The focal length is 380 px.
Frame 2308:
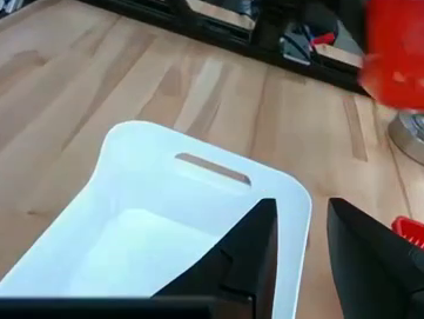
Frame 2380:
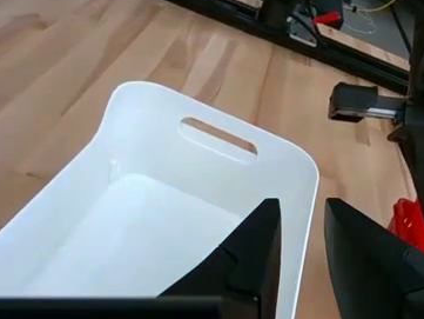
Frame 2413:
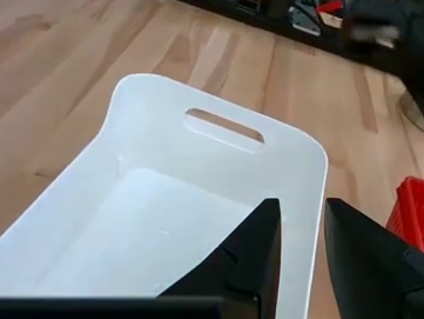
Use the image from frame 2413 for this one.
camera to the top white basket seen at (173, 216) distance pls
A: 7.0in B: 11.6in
B
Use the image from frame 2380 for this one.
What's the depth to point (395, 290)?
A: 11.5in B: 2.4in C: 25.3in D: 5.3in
B
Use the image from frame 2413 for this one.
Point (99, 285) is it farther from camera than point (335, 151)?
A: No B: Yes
A
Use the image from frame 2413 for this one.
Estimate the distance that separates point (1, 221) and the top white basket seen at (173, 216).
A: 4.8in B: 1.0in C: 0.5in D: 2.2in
A
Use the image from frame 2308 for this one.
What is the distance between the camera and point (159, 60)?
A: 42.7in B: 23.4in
B
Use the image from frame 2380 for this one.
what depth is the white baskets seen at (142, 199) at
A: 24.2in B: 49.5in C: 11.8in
C
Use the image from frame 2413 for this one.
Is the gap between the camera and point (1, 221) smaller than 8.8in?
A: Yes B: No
B
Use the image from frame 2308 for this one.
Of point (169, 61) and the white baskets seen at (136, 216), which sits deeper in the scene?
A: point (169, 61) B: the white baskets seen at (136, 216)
A
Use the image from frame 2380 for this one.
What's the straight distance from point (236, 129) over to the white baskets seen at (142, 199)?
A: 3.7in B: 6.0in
A
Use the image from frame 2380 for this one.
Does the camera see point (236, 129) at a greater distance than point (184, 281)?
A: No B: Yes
B
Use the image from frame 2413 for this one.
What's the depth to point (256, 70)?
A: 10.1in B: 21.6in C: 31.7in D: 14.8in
B
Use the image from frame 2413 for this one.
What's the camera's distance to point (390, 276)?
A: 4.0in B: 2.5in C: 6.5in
B
